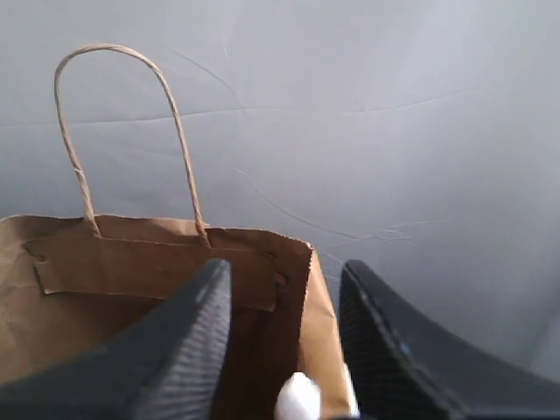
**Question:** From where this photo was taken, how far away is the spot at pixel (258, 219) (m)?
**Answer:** Approximately 0.67 meters.

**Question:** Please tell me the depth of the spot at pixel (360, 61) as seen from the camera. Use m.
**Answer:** Its depth is about 0.50 meters.

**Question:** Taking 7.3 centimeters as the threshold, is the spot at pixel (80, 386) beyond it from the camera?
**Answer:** no

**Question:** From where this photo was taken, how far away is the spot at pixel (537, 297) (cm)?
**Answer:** About 64 centimeters from the camera.

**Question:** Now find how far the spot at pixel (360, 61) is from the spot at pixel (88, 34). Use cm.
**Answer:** Estimated: 33 centimeters.

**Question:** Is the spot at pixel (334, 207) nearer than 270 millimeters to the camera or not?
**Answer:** no

